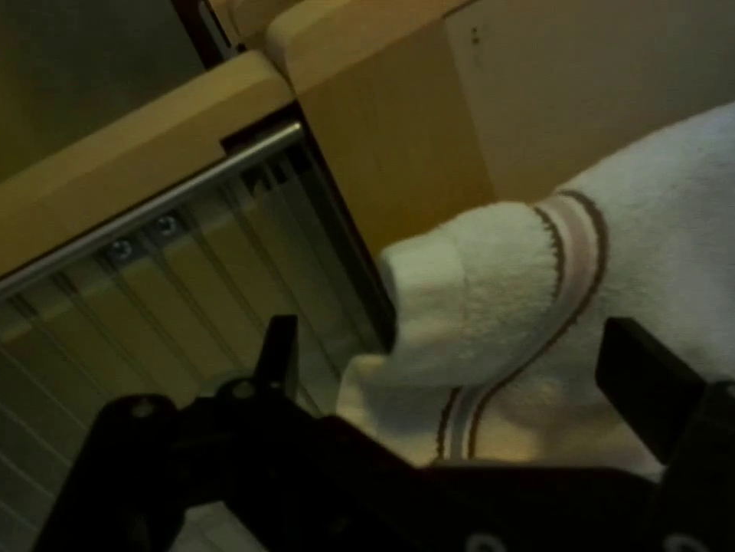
**Depth reading at the spot at 292,38 (inches)? Round it.**
6

**Length of the straight line joining the spot at 673,340 and the ribbed shelf seen at 38,399 (inches)? Round it.**
8

**What's the distance from my viewpoint to the ribbed shelf seen at 38,399 (inches)? Round it.**
7

**whats closer to the camera the spot at 472,100 or the spot at 217,507**
spot at 472,100

**Guess how far the spot at 730,346 is from the lens. I need it in inches. Round it.**
8

**Depth estimate for the spot at 150,167, please. I need it in inches. Round it.**
6

**I need the actual distance from the spot at 150,167 to the spot at 189,398, not the on-screen one. I need it in inches. Round it.**
3

